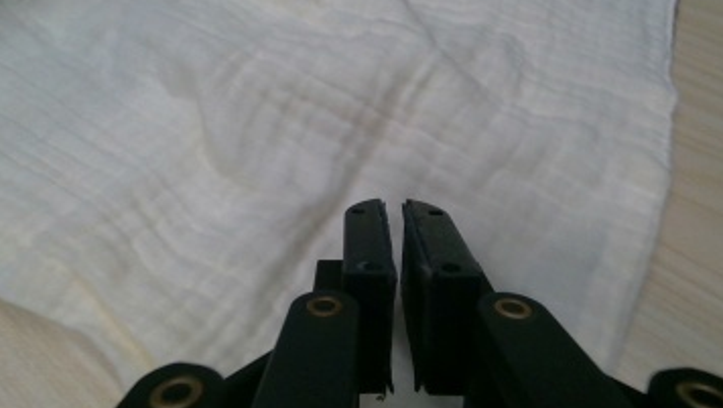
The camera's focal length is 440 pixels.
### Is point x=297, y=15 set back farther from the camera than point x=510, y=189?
Yes

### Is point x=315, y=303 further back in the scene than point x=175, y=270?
No

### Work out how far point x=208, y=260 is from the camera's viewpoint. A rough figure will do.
About 13 cm

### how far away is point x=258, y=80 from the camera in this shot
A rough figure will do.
About 16 cm

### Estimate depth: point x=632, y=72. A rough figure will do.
About 16 cm

